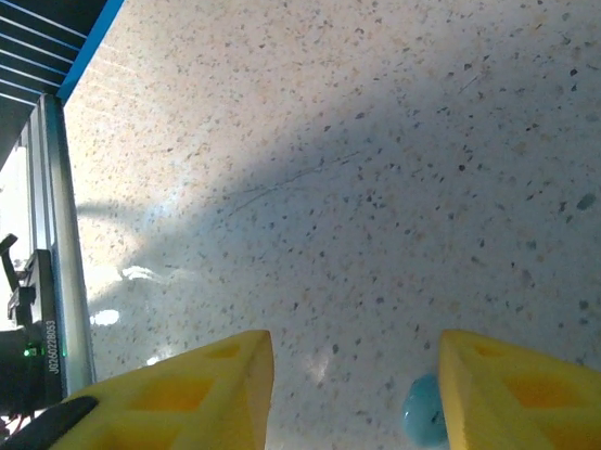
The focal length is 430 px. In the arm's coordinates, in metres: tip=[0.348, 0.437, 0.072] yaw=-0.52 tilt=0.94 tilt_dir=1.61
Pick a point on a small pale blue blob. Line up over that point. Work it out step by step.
Small pale blue blob: pixel (422, 413)
Spot straight below the gripper: (461, 340)
Offset right in the image ≈ -0.016 m
Offset up in the image ≈ -0.023 m
Image right, in the arm's axes = (cos(yaw), sin(yaw)) = (cos(-0.52), sin(-0.52)) = (0.868, -0.497)
Image up, in the arm's axes = (-sin(yaw), cos(yaw)) = (0.497, 0.868)
Move = offset right × image right + offset up × image up = -0.016 × (0.868, -0.497) + (-0.023) × (0.497, 0.868) = (-0.025, -0.012) m
New position = tip + move = (0.348, 0.437) + (-0.025, -0.012) = (0.323, 0.425) m
Length of the move = √((-0.025)² + (-0.012)²) = 0.028 m
Lined up before moving (within 0.02 m)? 0.028 ≥ 0.02, so no
